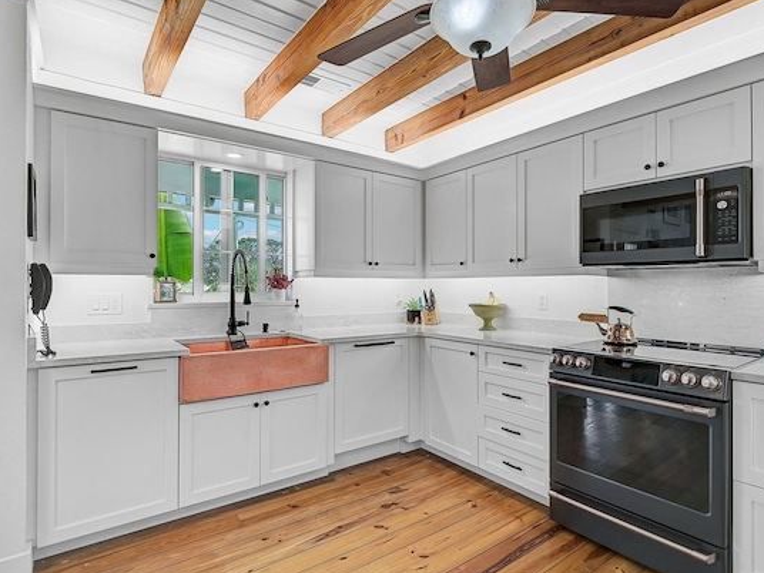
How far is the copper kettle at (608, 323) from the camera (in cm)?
257.9
